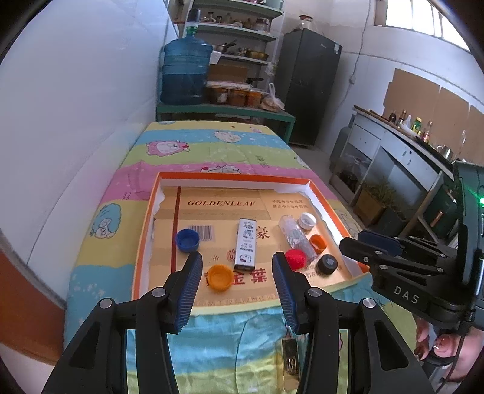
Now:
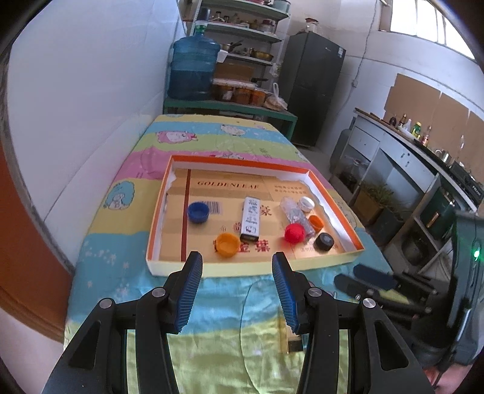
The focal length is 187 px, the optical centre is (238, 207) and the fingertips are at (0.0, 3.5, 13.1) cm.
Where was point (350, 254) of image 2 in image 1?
[355, 278]
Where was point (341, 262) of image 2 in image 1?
[345, 286]
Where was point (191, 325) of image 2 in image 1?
[185, 366]
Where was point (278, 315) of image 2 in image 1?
[276, 351]
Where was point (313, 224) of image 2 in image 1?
[315, 244]
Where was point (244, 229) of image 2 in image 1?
[238, 259]
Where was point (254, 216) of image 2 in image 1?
[249, 242]
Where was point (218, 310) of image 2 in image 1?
[211, 350]
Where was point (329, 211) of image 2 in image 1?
[332, 226]
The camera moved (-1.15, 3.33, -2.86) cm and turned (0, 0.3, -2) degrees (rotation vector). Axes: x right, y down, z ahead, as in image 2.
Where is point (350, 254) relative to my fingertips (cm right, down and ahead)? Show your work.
Same point in image 1: (355, 278)
Lens distortion: too large to triangulate
Depth ≈ 23.1 cm
Right of the camera ≈ 16.2 cm
Down from the camera ≈ 6.7 cm
Offset = (right, down, depth) - fingertips = (16.2, 6.7, 23.1) - (0.0, 3.5, 13.1) = (16.2, 3.2, 10.0) cm
Between the fingers? no
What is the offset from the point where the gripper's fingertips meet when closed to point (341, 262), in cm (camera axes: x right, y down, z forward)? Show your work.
Same point in image 1: (345, 286)
Lens distortion: too large to triangulate
Depth ≈ 24.2 cm
Right of the camera ≈ 15.5 cm
Down from the camera ≈ 8.1 cm
Offset = (right, down, depth) - fingertips = (15.5, 8.1, 24.2) - (0.0, 3.5, 13.1) = (15.5, 4.6, 11.1) cm
Between the fingers? no
